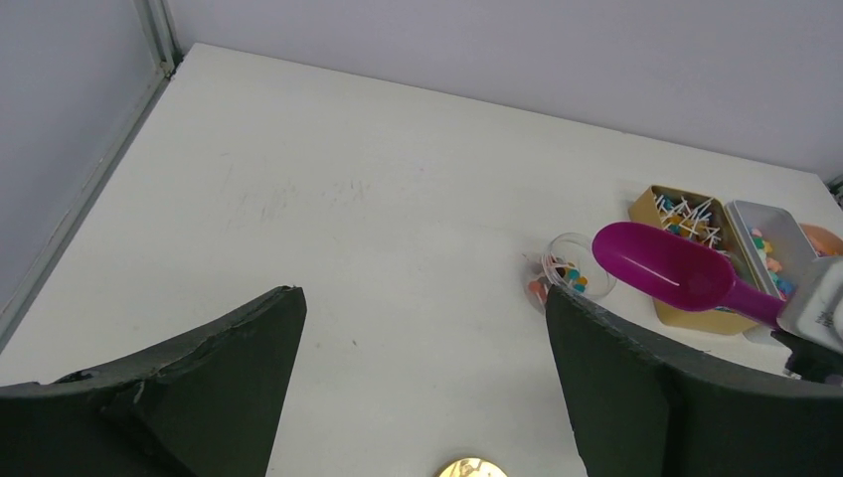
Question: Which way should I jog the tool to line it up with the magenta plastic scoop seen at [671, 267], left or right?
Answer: Right, no doubt.

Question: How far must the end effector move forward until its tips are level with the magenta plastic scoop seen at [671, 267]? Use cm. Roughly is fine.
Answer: About 15 centimeters, forward only.

